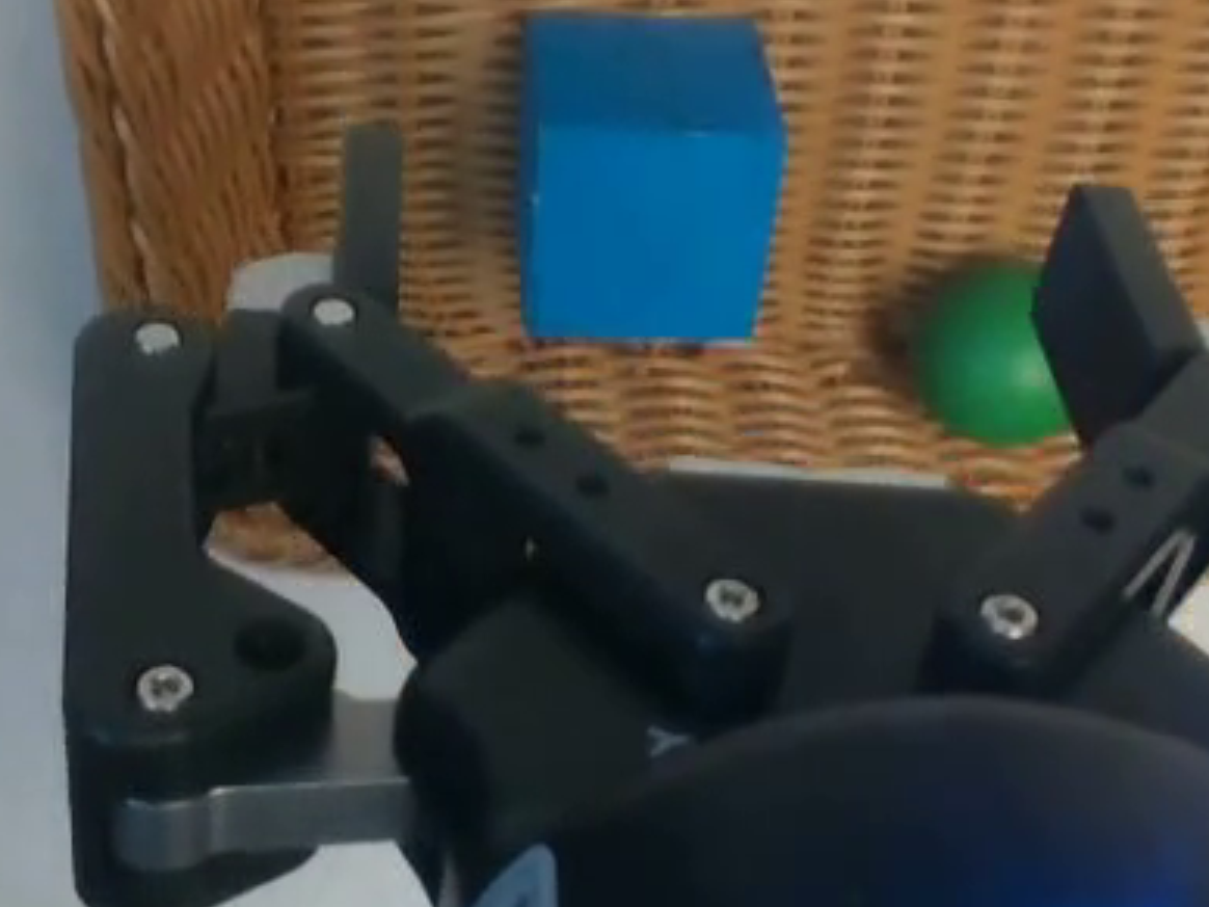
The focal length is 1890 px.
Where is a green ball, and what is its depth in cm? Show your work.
Pixel: (983, 372)
Edge pixels: (964, 272), (1001, 443)
Apparent size = sqrt((1001 - 964)^2 + (443 - 272)^2) = 175 px
Real size: about 4.0 cm
Distance from the camera = focal length * real size / apparent size = 1890 * 4.0 / 175 = 43.2 cm
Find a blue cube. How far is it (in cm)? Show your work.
Pixel: (652, 110)
Edge pixels: (652, 17), (652, 338)
Apparent size = 338 - 17 = 321 px
Real size: about 6.7 cm
Distance from the camera = focal length * real size / apparent size = 1890 * 6.7 / 321 = 39.4 cm
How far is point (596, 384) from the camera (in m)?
0.46
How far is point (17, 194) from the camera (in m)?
0.45
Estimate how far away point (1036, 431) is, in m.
0.44
